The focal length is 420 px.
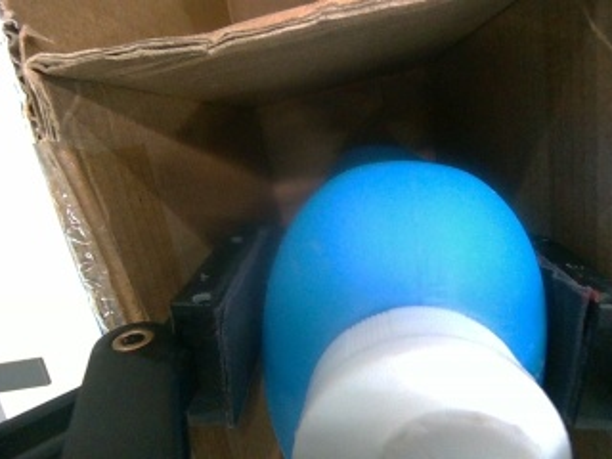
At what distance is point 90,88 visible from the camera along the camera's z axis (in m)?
0.080

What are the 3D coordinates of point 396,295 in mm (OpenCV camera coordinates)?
(15, 11, 65)

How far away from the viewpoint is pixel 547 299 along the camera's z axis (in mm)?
74

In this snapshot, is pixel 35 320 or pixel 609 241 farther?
pixel 35 320

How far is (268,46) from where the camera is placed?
2.76 inches

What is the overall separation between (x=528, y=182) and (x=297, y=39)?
2.92 inches

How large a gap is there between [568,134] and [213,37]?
0.074m

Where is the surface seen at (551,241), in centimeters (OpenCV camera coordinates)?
(5.2, 0.3, 8.3)

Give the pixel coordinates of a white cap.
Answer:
(427, 381)

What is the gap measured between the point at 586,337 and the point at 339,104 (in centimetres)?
18.3

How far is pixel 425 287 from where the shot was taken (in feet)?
0.214

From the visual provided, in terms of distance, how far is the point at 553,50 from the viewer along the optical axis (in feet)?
0.274

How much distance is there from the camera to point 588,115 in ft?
0.249

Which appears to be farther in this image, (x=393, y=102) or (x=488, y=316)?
(x=393, y=102)

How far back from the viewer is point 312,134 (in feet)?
0.750

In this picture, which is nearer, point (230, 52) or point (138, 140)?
point (230, 52)

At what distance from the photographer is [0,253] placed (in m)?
0.283

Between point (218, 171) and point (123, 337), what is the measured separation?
88 millimetres
